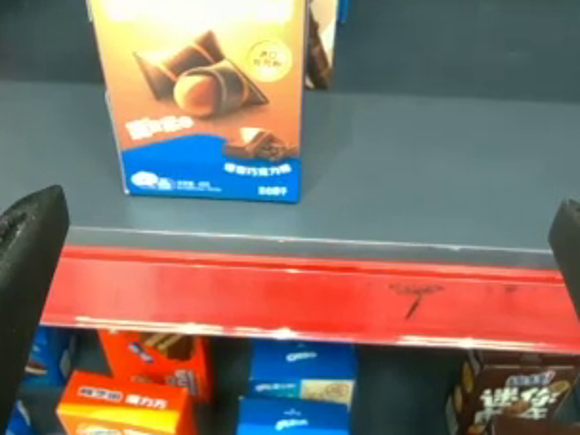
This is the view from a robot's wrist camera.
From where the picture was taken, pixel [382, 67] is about 380mm away.
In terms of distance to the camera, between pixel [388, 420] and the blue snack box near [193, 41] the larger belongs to pixel [388, 420].
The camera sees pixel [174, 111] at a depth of 260mm.
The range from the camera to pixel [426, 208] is 286mm.
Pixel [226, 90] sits 253mm from the camera.
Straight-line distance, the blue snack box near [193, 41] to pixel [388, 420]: 478mm.
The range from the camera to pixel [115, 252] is 269mm.
